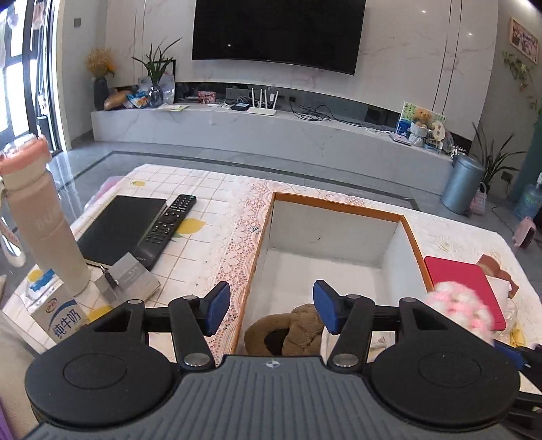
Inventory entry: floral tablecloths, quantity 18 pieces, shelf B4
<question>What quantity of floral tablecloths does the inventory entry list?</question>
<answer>18 pieces</answer>
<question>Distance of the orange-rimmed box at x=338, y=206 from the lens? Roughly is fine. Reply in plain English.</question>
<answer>The orange-rimmed box at x=338, y=206 has a depth from the camera of 37 cm.</answer>
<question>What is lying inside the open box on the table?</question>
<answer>A soft brown item that looks like a plush toy is lying in the box.</answer>
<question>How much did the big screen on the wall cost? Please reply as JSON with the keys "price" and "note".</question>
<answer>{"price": null, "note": "The photo can't show what the screen cost."}</answer>
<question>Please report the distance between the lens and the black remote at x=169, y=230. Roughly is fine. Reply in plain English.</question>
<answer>The camera depth at the black remote at x=169, y=230 is 44 cm.</answer>
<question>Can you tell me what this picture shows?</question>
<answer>It shows a robot's gripper view of a table with a patterned cloth, holding an open box and assorted items, in a room with a wall-mounted screen and plants.</answer>
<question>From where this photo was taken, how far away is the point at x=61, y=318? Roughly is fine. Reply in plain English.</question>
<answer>From the viewpoint of this photo, the point at x=61, y=318 is 21 cm away.</answer>
